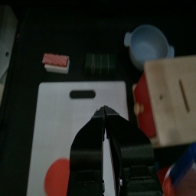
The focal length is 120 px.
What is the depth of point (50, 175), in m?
0.299
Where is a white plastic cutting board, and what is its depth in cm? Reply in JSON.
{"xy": [69, 130], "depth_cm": 33.6}
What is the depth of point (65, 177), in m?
0.298
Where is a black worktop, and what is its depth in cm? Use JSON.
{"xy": [76, 34], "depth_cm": 42.8}
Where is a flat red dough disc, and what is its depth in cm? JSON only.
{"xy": [55, 177], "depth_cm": 29.8}
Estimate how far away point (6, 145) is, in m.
0.329
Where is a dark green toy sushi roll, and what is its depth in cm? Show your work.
Location: (99, 61)
Edge pixels: (85, 64), (116, 66)
Span in pixels = √((116 − 85)² + (66 − 64)²) = 31 px
True span ≈ 9.3 cm
Distance from the camera = focal length × true span / span in pixels = 120 × 9.3 / 31 = 36.0 cm
